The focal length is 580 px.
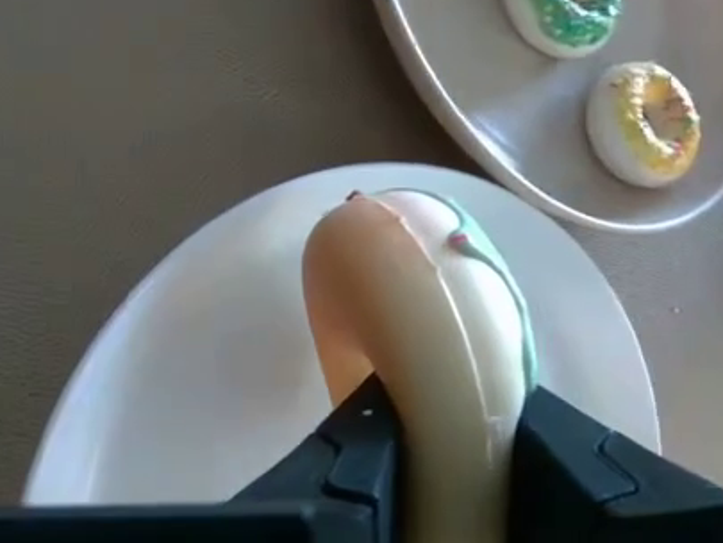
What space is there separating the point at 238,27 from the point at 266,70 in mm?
14

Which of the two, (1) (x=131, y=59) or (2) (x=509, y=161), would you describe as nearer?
(1) (x=131, y=59)

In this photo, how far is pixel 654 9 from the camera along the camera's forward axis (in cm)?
24.1

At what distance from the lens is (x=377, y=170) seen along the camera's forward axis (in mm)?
157

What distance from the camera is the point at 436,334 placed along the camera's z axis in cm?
8.0

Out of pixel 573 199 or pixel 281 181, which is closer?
pixel 281 181

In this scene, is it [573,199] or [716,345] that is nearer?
[573,199]

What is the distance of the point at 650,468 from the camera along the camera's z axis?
62 mm

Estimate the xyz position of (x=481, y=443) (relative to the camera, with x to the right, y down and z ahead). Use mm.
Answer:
(16, 23, 77)

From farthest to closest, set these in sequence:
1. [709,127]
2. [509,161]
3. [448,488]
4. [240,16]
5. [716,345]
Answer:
[716,345], [709,127], [509,161], [240,16], [448,488]

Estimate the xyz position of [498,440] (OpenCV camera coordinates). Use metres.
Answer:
(0.019, 0.023, 0.078)

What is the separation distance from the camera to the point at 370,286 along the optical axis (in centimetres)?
8.6

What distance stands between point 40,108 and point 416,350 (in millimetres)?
118

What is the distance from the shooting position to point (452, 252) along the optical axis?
3.39 inches

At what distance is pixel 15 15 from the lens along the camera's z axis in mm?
143

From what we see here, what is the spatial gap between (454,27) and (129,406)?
5.94 inches

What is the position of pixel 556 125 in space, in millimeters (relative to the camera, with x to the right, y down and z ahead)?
(71, -53, 208)

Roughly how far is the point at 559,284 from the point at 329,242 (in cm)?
12.4

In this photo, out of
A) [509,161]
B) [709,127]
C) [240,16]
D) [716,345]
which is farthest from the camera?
[716,345]

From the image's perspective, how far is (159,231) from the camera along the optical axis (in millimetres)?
154

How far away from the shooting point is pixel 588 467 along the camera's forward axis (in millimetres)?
63

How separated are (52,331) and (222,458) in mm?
51
